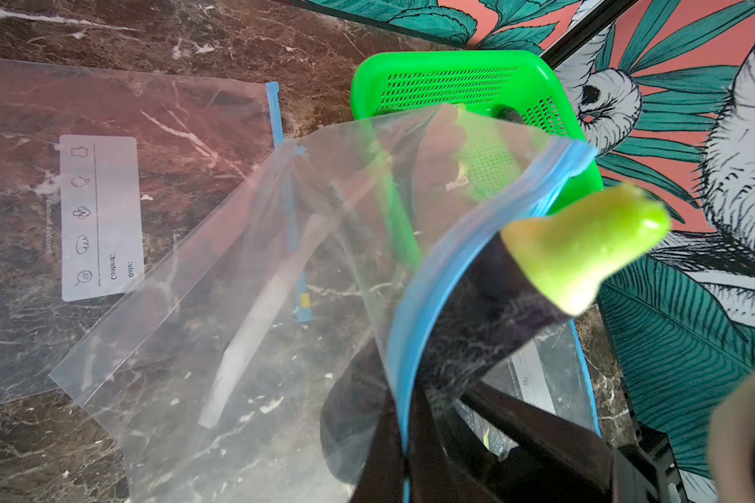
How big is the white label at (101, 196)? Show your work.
Physical size ≈ 13.9 cm
Edges: (100, 136), (103, 295)
Apparent size = √((103 − 100)² + (295 − 136)²) = 159 px
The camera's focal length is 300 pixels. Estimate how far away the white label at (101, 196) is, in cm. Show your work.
Distance from the camera = focal length × physical size / apparent size = 300 × 13.9 / 159 = 26.2 cm
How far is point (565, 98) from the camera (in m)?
0.492
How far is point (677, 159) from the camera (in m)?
0.512
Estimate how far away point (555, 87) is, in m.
0.490
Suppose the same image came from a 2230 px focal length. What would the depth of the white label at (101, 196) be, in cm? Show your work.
Distance from the camera = focal length × physical size / apparent size = 2230 × 13.9 / 159 = 194.9 cm
